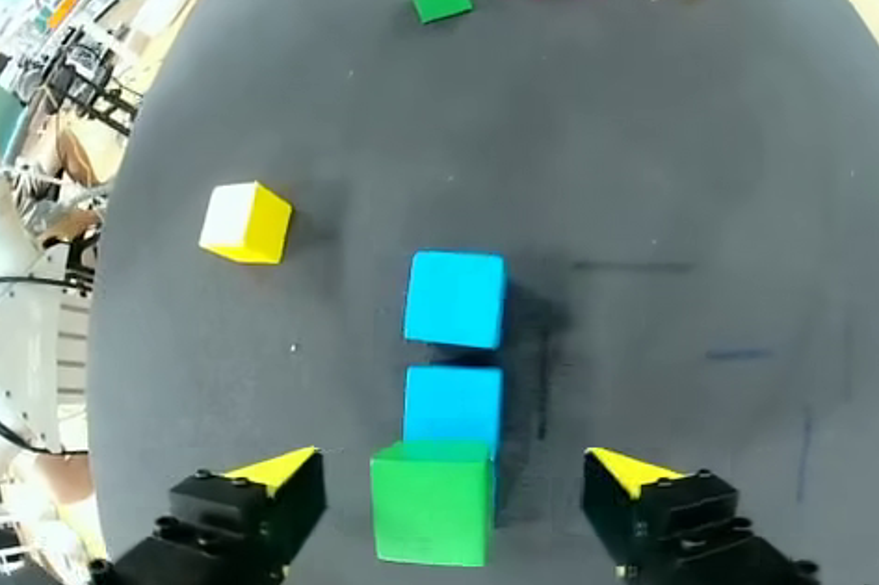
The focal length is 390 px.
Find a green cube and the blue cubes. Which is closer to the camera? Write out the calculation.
Green cube: pixel (435, 502), depth ≈ 9.1 cm
Blue cubes: pixel (454, 298), depth ≈ 12.8 cm
Depths: 9.1 < 12.8
Closer to the camera: green cube
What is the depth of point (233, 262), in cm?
18.0
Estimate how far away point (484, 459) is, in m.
0.095
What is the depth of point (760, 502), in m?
0.124
